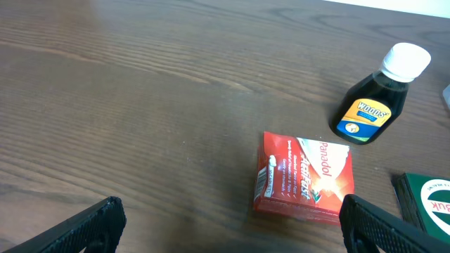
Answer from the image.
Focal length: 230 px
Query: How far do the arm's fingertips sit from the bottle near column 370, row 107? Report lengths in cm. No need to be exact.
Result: Something like 20 cm.
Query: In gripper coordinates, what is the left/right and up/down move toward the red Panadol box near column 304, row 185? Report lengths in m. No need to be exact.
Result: Go 0.07 m to the right and 0.06 m down.
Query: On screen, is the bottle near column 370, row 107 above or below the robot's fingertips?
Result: The bottle near column 370, row 107 appears above the robot's fingertips in the picture.
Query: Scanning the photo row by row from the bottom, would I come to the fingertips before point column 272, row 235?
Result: No.
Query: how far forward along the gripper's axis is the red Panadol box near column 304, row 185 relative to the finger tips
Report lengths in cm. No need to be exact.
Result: Around 8 cm to go.
